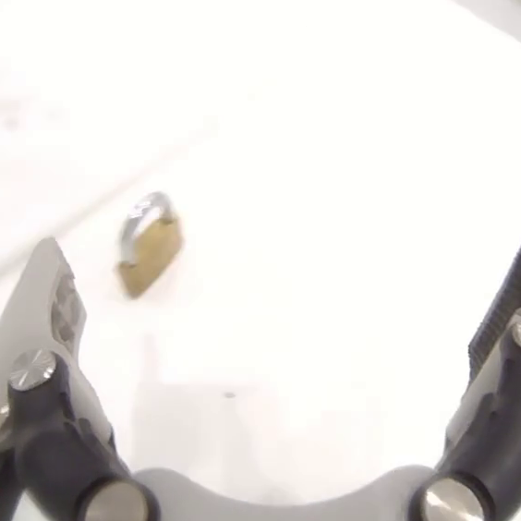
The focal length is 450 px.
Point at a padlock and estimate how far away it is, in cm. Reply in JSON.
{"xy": [151, 243], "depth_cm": 22.8}
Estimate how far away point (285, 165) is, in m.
0.313
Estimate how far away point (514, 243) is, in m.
0.307
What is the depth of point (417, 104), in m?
0.368
